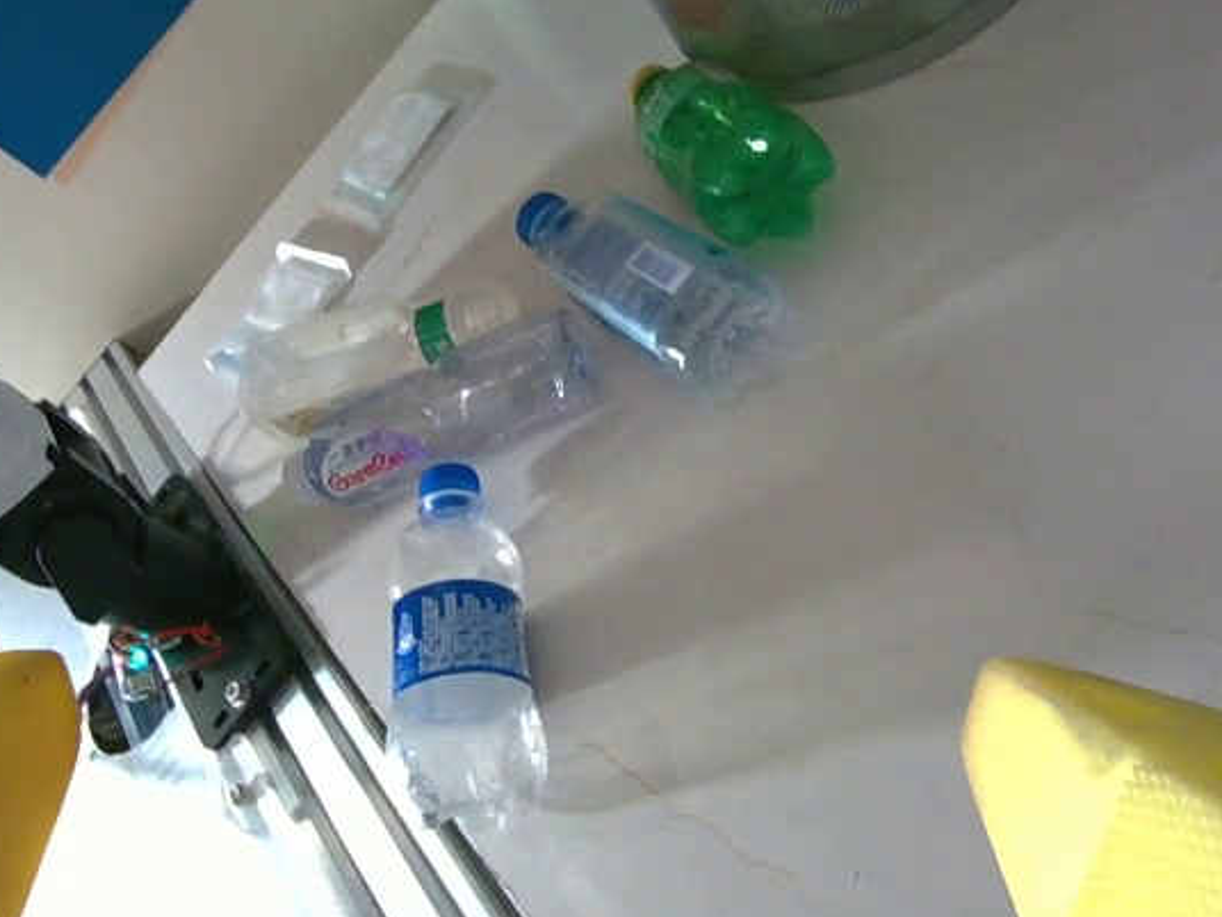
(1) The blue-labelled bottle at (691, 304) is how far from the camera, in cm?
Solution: 37.5 cm.
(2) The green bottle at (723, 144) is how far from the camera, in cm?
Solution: 39.3 cm.
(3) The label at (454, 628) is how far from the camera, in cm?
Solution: 36.1 cm.
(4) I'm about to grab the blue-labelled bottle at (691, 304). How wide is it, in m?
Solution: 0.053 m.
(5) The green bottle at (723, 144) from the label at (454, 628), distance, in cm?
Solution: 23.6 cm.
